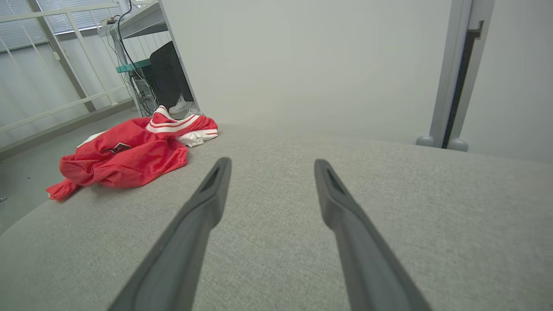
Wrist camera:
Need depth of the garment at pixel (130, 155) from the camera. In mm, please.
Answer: 324 mm
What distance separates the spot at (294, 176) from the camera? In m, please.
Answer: 0.279 m
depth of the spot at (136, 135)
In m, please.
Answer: 0.354 m
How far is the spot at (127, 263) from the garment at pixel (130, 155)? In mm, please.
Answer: 175 mm
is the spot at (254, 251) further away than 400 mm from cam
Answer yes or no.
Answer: no
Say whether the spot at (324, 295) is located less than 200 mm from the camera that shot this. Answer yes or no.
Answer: yes
